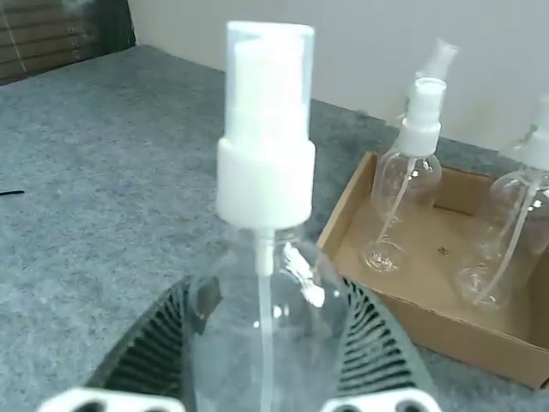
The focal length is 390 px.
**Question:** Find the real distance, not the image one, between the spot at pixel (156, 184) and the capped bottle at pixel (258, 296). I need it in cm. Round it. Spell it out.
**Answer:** Thirty-two centimetres.

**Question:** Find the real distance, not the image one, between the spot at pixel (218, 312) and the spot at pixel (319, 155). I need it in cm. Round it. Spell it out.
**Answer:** Thirty-four centimetres.

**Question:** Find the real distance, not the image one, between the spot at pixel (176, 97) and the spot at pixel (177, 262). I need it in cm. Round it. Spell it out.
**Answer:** Thirty-one centimetres.

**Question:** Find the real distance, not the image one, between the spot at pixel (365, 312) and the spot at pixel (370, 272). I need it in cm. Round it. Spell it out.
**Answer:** Twenty centimetres.

